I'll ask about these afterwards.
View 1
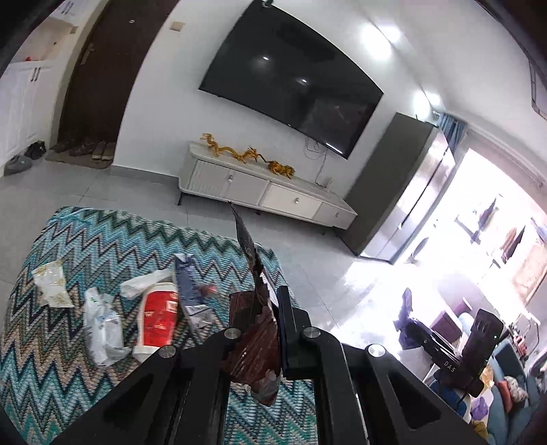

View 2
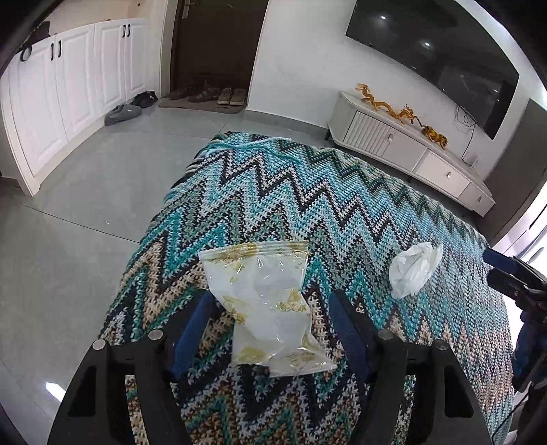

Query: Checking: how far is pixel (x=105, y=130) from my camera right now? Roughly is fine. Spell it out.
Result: one hundred seven centimetres
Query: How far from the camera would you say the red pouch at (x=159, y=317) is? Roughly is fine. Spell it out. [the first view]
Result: twenty-four centimetres
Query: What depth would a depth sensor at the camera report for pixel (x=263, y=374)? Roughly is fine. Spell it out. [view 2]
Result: eleven centimetres
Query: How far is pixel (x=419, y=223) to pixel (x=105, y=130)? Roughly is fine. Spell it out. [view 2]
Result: one hundred eighty-seven centimetres
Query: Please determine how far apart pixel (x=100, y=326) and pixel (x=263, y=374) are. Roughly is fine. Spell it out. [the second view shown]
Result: sixty-three centimetres
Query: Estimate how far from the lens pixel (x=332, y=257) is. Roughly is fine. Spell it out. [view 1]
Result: one hundred eighty-nine centimetres
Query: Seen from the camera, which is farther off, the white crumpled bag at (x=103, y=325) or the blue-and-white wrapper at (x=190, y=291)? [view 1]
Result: the blue-and-white wrapper
